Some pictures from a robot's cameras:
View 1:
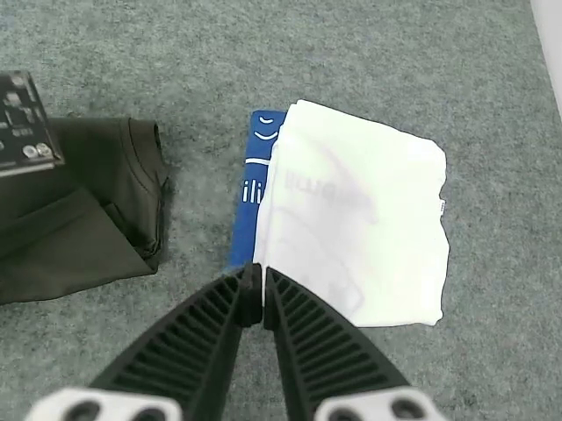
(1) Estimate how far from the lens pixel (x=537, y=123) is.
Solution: About 46.3 cm.
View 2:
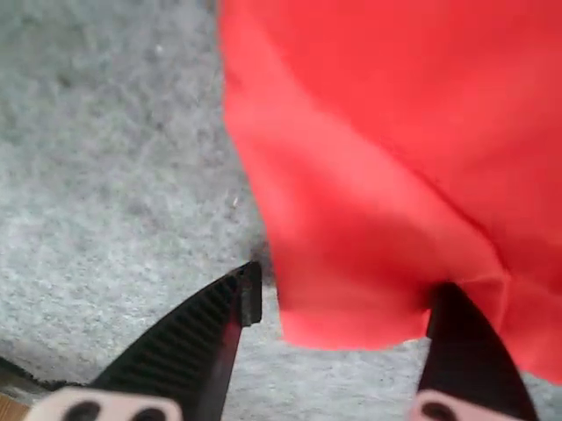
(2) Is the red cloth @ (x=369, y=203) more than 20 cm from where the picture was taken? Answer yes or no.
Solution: No.
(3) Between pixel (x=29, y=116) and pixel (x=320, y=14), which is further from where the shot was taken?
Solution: Pixel (x=29, y=116).
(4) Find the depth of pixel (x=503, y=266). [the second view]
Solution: About 10.4 cm.
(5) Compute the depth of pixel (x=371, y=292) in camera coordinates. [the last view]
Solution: About 11.6 cm.
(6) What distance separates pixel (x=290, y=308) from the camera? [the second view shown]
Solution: About 12.7 cm.
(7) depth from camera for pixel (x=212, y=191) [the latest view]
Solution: About 10.0 cm.
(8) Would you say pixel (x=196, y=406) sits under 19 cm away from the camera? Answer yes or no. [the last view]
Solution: Yes.
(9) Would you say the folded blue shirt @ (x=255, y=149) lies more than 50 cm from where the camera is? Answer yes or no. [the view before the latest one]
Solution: No.
